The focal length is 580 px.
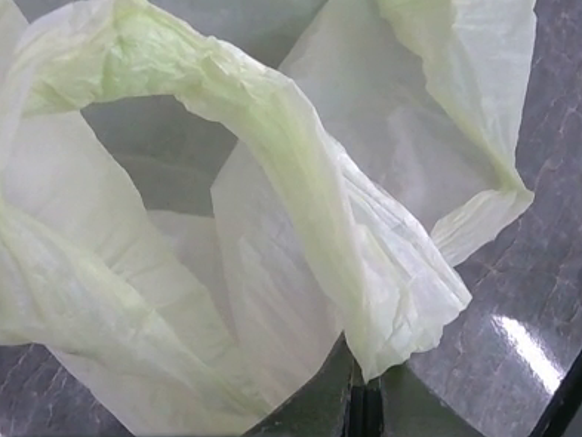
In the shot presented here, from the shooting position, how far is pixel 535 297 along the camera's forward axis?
1.544 feet

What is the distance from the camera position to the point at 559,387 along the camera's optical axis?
1.610 feet

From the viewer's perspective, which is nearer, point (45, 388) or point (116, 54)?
point (116, 54)

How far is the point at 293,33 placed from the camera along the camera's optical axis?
1.171ft

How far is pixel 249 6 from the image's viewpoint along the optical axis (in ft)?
1.150

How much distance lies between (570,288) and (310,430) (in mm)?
480

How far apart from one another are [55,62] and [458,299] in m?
0.103

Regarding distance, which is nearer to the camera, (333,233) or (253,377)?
(333,233)

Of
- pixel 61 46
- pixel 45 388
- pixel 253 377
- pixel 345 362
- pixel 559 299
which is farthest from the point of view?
pixel 559 299

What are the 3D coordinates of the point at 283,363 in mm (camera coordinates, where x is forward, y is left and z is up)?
(157, 2, -40)

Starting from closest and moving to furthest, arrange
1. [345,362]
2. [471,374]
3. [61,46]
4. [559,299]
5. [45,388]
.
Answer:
[345,362]
[61,46]
[45,388]
[471,374]
[559,299]

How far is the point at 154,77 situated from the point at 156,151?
0.573ft

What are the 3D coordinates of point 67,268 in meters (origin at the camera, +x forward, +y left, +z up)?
(0.146, 0.053, -0.012)

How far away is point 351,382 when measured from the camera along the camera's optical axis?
0.337 feet

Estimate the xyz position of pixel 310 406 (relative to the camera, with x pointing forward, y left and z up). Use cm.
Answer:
(9.1, -0.3, -3.0)

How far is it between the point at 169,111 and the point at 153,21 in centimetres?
18.0

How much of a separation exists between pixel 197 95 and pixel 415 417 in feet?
0.283

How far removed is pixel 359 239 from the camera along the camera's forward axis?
116mm

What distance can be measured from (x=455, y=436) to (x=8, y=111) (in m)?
0.121

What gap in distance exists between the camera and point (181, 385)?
157 mm

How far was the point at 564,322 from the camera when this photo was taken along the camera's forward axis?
1.600ft

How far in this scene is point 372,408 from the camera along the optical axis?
0.092m

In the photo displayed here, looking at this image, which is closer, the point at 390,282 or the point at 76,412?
the point at 390,282
